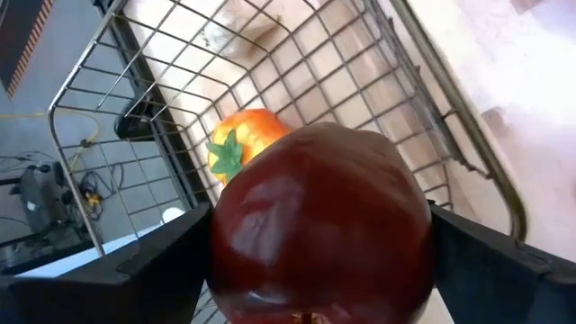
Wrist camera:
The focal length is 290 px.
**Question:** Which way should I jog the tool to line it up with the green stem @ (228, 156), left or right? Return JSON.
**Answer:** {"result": "left"}

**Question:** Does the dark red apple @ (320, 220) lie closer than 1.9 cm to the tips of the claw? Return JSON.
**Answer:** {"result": false}

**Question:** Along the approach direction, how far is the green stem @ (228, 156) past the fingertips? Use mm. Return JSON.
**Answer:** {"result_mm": 123}

